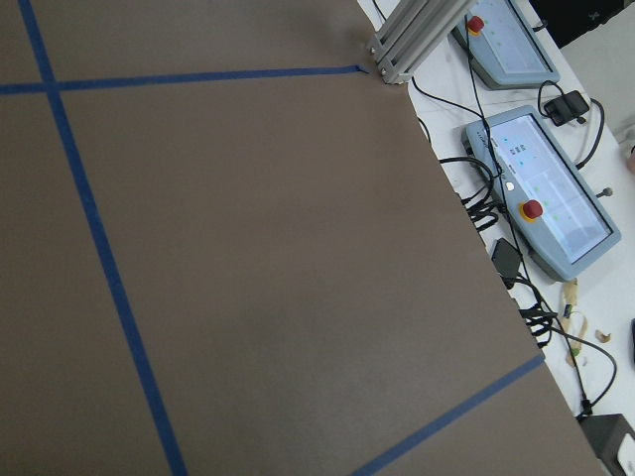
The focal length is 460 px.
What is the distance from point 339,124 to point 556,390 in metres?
0.38

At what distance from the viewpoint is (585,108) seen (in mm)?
966

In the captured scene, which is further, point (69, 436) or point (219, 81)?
point (219, 81)

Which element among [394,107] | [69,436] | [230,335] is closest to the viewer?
[69,436]

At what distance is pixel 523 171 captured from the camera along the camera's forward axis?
773 millimetres

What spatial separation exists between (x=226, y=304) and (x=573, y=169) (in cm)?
73.3

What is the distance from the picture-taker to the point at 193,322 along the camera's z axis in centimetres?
36.7

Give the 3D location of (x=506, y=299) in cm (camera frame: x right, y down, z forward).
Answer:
(21.7, 7.3, 53.0)

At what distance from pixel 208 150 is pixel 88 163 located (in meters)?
0.10

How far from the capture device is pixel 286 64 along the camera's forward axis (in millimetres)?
522

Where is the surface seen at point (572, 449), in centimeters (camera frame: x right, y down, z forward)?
(27.0, 22.6, 48.4)

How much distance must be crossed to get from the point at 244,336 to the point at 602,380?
1.983 ft

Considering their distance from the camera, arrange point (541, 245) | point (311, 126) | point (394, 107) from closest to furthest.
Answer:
point (311, 126)
point (394, 107)
point (541, 245)

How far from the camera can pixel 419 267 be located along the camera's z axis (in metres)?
0.49

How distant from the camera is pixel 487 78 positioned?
85.9cm

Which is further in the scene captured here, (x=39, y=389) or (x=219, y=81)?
(x=219, y=81)

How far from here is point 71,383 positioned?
1.033 ft

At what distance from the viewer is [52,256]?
340mm

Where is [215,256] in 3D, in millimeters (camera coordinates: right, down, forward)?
(-89, 17, 396)

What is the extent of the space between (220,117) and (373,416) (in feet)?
1.04

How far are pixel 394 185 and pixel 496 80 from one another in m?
0.47

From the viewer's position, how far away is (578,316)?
0.72m

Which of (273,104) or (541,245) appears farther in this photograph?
(541,245)
